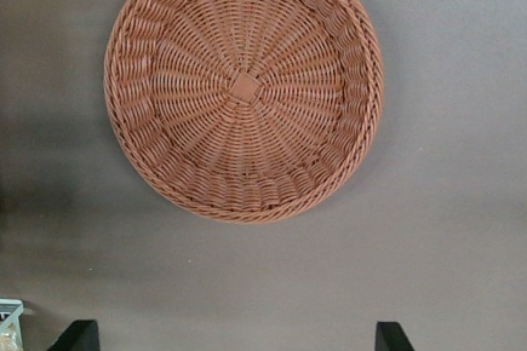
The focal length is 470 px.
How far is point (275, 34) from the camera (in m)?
0.510
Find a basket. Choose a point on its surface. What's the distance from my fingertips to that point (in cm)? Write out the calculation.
Where the fingertips would meet: pixel (241, 328), depth ≈ 16.3 cm
Basket: pixel (244, 65), depth ≈ 52.2 cm
Ahead = object depth - fingertip depth = 52.2 - 16.3 = 35.9 cm
Right of the fingertips ≈ -2.3 cm
Down from the fingertips ≈ -17.7 cm
Total distance = √(ahead² + right² + down²) = √(35.9² + (-2.3)² + (-17.7)²) = 40.1 cm
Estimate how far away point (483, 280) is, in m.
0.598
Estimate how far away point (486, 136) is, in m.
0.545
